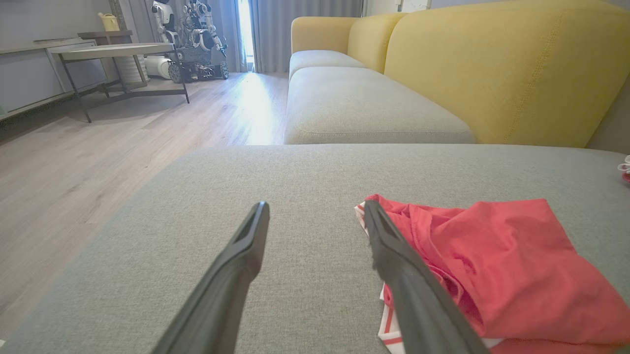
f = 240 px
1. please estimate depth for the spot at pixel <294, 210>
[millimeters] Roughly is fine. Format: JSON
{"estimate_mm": 307}
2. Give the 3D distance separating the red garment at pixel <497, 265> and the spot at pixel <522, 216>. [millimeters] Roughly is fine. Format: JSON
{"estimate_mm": 95}
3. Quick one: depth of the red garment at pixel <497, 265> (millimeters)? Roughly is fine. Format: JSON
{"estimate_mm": 192}
